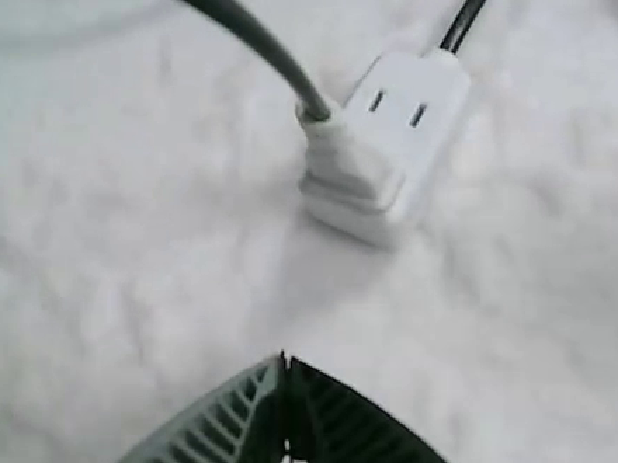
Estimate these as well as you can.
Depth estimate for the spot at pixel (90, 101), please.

8.4 in or so.

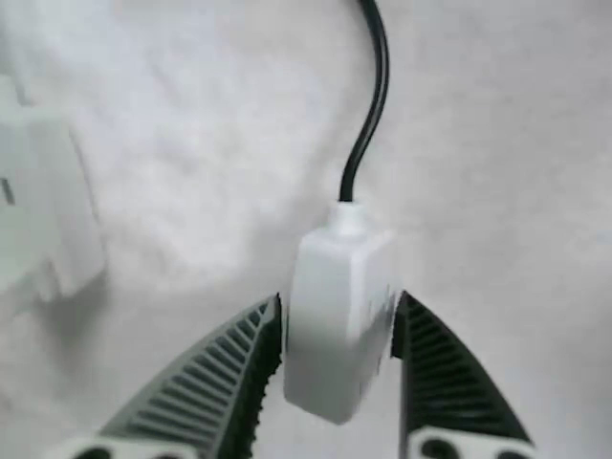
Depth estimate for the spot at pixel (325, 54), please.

4.4 in or so.

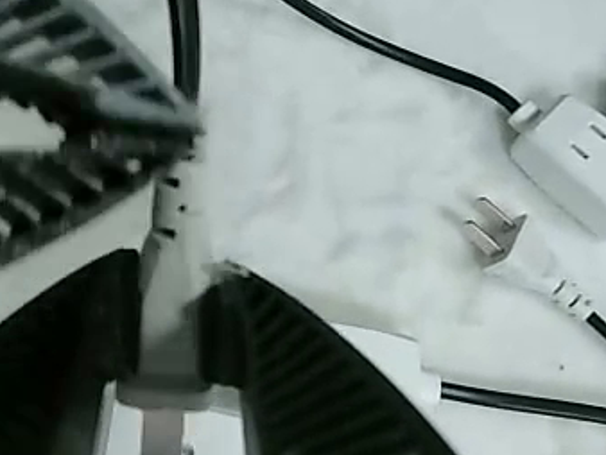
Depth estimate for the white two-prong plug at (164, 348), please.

4.8 in or so.

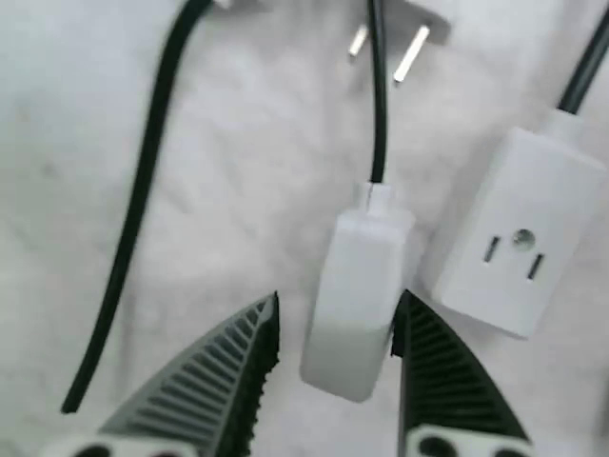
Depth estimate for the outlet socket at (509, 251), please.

4.1 in or so.

